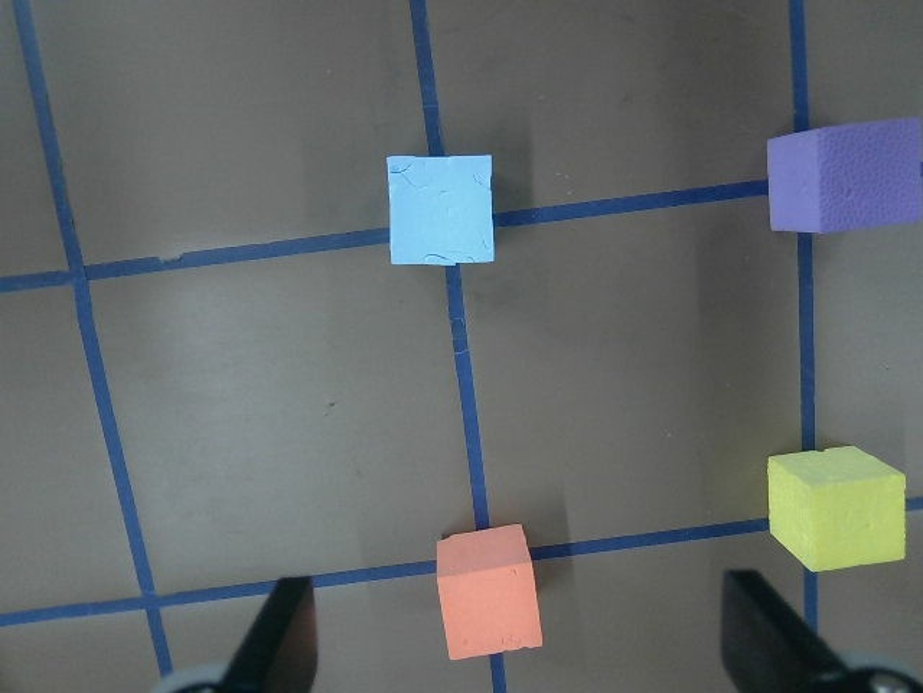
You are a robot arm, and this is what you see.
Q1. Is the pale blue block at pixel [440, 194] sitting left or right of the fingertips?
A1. Left.

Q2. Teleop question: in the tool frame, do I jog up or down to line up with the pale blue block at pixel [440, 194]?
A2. Up.

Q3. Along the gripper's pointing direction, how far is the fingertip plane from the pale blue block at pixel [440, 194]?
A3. 234 millimetres.

